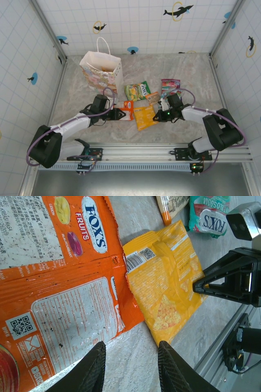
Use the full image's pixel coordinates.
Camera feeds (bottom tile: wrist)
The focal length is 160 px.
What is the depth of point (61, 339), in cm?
10.5
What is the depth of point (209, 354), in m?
0.316
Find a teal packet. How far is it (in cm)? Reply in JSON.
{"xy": [210, 216], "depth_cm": 27.4}
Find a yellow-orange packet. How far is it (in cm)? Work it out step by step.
Location: (167, 285)
Endpoints: (146, 232), (185, 322)
Size in the image = √((185 - 146)² + (322 - 232)²) = 98 px
True size ≈ 12.8 cm
Distance = focal length × true size / size in the image = 160 × 12.8 / 98 = 20.9 cm
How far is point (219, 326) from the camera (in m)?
0.352
